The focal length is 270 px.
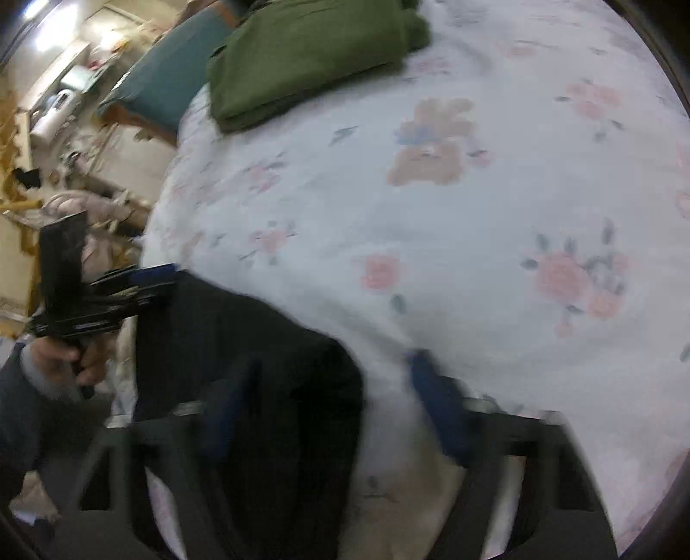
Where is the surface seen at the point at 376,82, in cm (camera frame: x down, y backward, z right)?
(-16.5, -16.4, 3.3)

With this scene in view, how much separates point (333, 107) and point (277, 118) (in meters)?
0.079

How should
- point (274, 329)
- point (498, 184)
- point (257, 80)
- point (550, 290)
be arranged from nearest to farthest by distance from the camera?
point (550, 290), point (498, 184), point (274, 329), point (257, 80)

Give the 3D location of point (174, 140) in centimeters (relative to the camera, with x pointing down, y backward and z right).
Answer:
(-30.5, -41.0, -32.9)

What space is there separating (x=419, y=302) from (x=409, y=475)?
0.258 feet

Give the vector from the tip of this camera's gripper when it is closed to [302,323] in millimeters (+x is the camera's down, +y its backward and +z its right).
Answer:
(-17, -15, -19)

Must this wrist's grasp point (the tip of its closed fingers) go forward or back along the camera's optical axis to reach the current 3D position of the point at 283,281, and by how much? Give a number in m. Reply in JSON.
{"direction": "forward", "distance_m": 0.030}

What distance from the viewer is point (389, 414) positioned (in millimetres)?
105

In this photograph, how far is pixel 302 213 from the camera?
0.167m

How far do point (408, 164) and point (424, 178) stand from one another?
15 mm

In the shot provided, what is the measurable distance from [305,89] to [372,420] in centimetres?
26.7

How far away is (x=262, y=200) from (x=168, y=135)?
1.367 feet

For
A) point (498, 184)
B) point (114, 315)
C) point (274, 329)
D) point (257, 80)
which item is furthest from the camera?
point (257, 80)

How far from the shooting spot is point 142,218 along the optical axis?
1.734 meters

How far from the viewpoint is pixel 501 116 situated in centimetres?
10.2

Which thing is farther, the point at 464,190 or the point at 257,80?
the point at 257,80

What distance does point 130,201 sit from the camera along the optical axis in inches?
64.57

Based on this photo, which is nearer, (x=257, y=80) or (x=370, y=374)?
(x=370, y=374)

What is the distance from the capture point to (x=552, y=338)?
0.074 meters

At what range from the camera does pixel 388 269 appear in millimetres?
124

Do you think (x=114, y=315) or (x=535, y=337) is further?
(x=114, y=315)

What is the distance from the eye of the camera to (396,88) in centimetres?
15.0

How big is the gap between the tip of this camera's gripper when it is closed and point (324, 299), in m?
0.033

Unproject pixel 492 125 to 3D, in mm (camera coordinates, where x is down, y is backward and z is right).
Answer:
(-88, -104, 85)

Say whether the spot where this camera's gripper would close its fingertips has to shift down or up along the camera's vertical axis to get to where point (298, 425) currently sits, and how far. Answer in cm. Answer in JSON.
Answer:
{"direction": "down", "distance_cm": 2.9}

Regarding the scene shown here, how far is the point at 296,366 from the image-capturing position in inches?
4.53

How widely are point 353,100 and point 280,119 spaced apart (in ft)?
0.300
